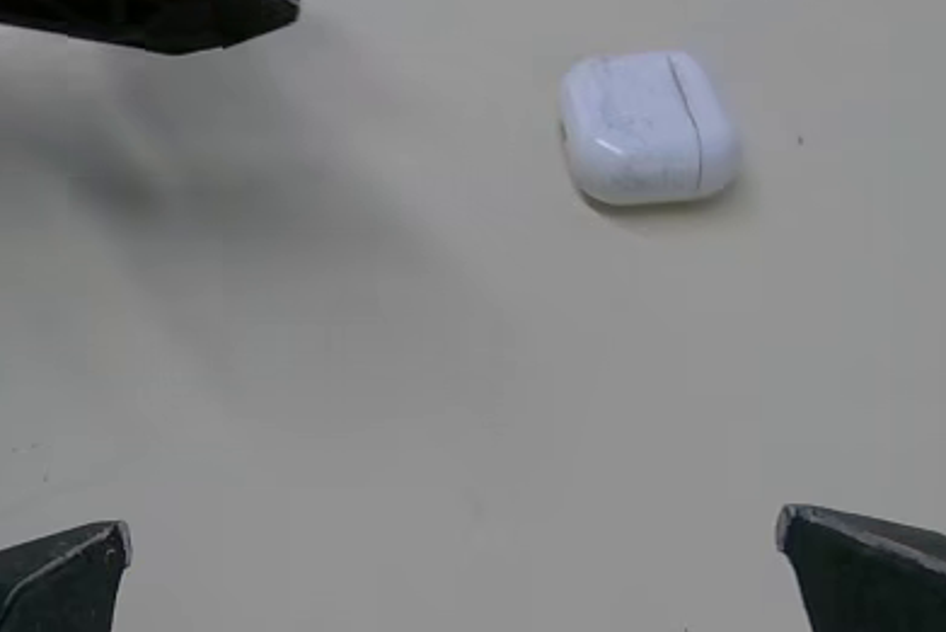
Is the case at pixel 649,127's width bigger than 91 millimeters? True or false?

False

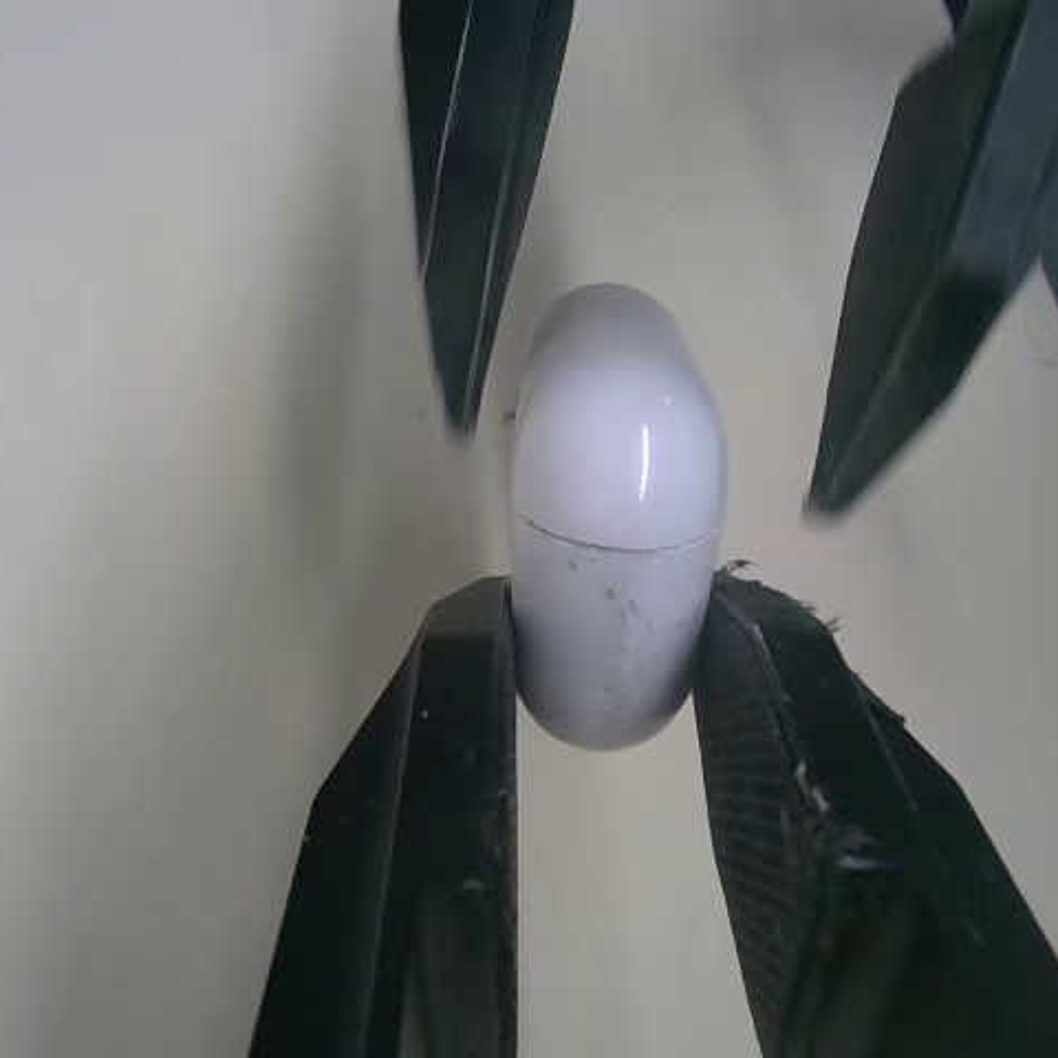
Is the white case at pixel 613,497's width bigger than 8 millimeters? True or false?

True

